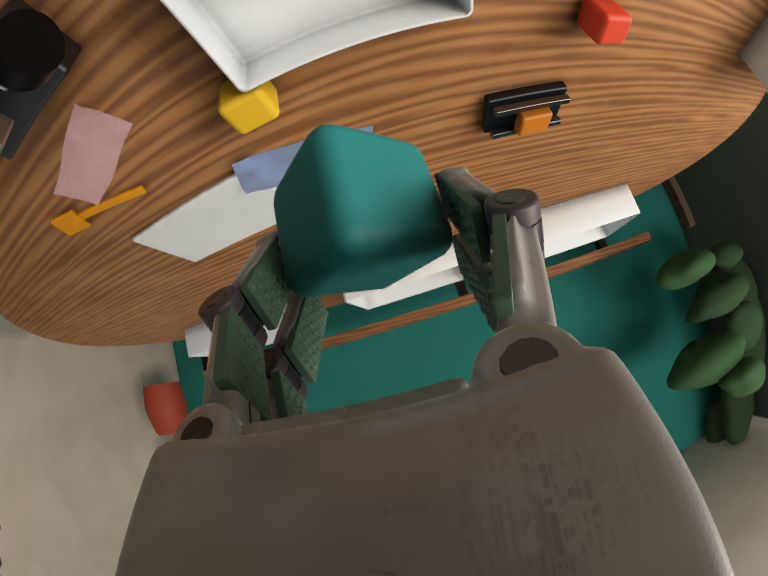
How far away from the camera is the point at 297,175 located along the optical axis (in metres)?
0.10

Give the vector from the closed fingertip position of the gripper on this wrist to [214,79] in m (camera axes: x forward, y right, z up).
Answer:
(0.112, -0.170, 0.203)

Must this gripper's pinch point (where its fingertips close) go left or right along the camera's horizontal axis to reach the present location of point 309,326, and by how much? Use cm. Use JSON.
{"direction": "left", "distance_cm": 2.8}

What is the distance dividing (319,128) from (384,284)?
0.07 meters

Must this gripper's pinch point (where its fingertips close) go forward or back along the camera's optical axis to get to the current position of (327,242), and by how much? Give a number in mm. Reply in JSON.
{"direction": "back", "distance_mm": 42}

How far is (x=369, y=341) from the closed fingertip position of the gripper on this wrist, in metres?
2.05

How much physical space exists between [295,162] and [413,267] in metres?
0.06

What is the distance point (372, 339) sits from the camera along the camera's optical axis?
2138 mm

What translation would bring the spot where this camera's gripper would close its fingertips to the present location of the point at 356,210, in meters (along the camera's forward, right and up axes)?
(-0.044, -0.004, 0.012)

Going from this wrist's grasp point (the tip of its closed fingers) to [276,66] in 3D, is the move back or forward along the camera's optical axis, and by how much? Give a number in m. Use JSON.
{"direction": "forward", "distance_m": 0.094}

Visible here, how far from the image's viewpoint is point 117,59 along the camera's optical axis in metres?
0.16

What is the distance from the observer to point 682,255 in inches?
41.97

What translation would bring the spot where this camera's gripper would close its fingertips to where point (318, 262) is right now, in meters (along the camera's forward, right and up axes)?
(-0.035, -0.017, -0.002)

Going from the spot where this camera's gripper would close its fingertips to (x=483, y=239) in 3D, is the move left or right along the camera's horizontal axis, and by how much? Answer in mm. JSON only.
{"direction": "right", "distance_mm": 33}

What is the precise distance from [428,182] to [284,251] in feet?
0.19

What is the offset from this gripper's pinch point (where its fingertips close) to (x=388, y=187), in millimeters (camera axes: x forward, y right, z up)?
(-34, 5, 22)

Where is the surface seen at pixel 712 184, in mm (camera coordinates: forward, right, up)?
(1263, 2297, 724)

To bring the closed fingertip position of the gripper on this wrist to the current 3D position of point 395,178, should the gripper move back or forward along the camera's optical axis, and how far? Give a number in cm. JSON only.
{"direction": "back", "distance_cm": 3.0}

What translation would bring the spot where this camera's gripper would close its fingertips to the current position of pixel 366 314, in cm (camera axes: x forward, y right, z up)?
(204.4, -11.7, -19.2)

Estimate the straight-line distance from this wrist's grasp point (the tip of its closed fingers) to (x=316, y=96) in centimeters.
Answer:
29.5
